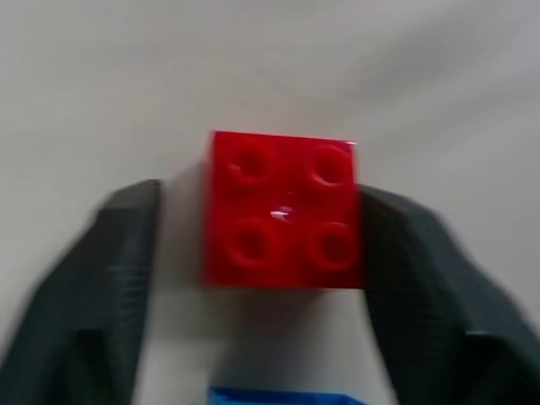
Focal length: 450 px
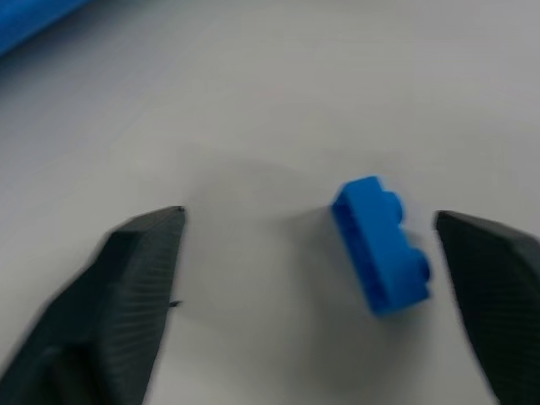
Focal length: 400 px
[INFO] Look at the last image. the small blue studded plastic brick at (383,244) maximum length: 1.3 inches.
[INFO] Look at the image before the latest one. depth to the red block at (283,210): 3.6 inches.
